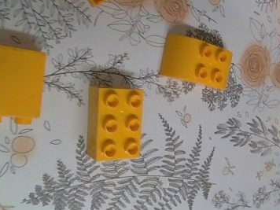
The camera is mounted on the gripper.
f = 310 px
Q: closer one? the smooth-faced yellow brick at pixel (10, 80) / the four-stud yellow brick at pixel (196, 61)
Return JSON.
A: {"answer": "smooth-faced yellow brick"}
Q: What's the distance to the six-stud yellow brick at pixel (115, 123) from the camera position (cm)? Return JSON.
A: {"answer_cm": 19.9}
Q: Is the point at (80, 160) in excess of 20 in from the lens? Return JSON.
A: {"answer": false}
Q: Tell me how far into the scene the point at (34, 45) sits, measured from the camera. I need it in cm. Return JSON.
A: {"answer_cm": 19.3}
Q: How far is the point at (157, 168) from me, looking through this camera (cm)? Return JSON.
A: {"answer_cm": 24.6}
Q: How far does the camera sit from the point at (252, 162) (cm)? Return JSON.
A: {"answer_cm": 30.0}
